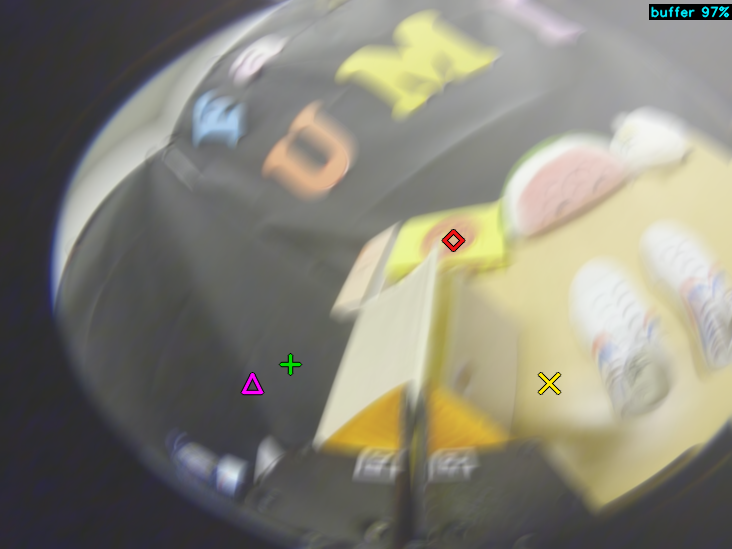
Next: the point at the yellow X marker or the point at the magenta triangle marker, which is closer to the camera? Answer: the point at the yellow X marker
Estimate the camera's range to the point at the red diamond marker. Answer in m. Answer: 0.478 meters
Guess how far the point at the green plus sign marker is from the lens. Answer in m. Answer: 0.887 meters
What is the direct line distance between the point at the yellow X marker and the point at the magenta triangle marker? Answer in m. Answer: 0.942 meters
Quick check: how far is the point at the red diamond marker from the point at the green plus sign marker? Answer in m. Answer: 0.804 meters
